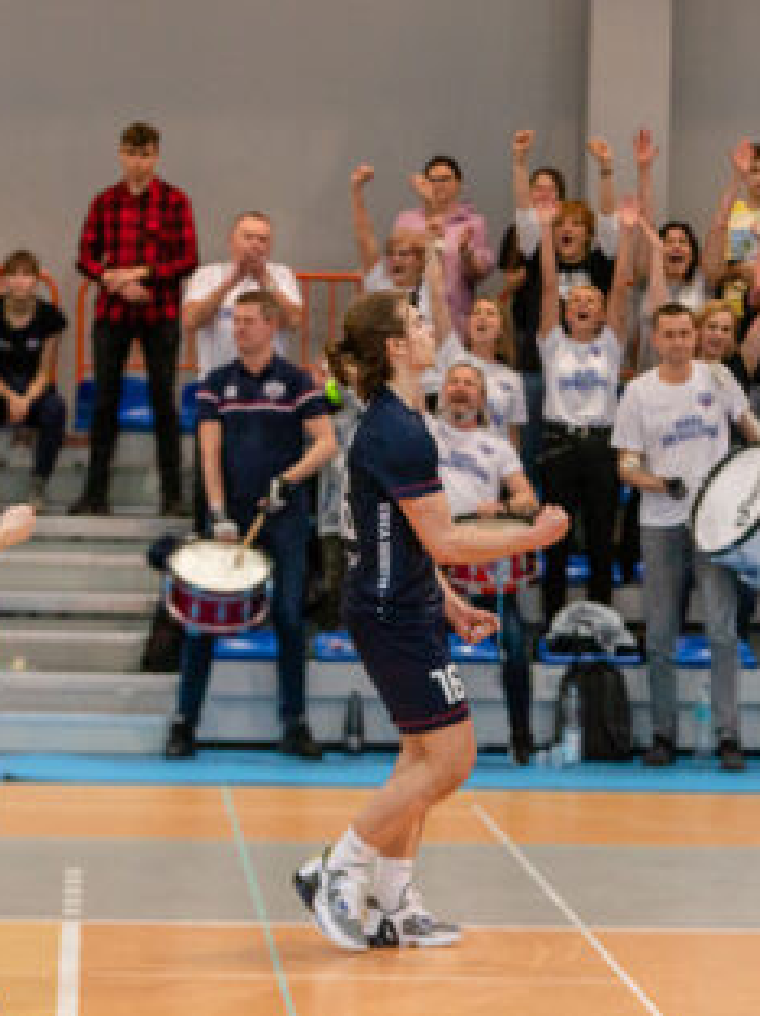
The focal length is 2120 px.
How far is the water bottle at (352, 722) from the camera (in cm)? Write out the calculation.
Edges: (353, 691), (353, 754)
Physical size ~ 38.6 cm
Apparent size = 754 - 691 = 63 px
Depth = focal length * physical size / apparent size = 2120 * 38.6 / 63 = 1298.9 cm
